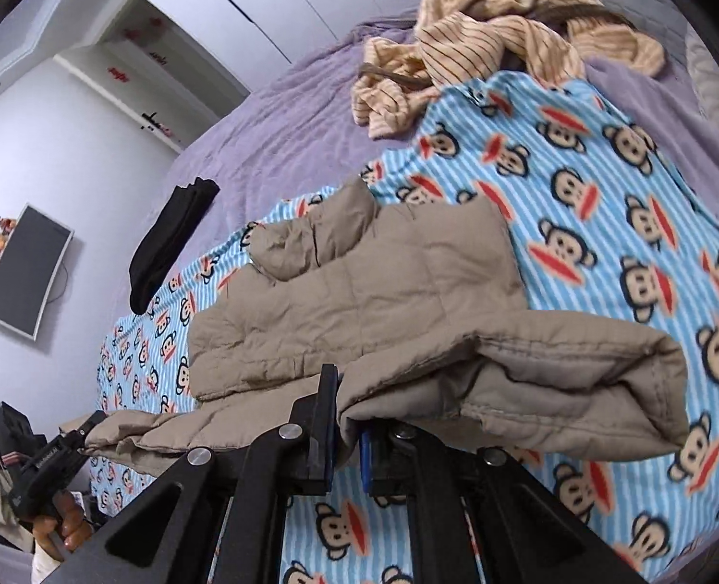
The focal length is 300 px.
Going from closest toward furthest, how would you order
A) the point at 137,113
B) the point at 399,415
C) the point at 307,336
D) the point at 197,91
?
1. the point at 399,415
2. the point at 307,336
3. the point at 137,113
4. the point at 197,91

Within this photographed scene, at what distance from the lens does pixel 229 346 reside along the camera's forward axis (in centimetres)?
43.6

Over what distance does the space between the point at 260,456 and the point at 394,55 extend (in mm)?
791

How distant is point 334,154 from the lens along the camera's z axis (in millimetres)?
603

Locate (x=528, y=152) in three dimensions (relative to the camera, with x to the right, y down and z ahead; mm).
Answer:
(231, -191, 321)

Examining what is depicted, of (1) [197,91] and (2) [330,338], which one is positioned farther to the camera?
(1) [197,91]

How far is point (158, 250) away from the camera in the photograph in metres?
0.740

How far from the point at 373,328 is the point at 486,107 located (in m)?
0.362

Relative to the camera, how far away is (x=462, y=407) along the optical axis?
0.092m

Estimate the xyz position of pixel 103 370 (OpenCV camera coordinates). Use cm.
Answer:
(-89.3, 26.9, 72.0)

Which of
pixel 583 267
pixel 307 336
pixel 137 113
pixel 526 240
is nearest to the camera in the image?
pixel 583 267

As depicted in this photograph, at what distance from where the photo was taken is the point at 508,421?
8.3cm

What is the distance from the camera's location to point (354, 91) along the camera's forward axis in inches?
22.19

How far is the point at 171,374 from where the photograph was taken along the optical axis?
530 millimetres

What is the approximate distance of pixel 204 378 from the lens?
1.387 ft

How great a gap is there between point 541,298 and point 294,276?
347mm

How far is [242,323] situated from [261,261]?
0.108 m

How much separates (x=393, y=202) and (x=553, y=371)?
412 mm

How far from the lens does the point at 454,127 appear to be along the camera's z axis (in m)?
0.379

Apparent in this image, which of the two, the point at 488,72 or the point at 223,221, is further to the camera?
the point at 223,221

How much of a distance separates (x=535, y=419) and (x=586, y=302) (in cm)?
23.9

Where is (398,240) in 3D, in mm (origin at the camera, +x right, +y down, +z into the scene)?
(48, -62, 354)

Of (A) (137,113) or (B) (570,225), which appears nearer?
(B) (570,225)
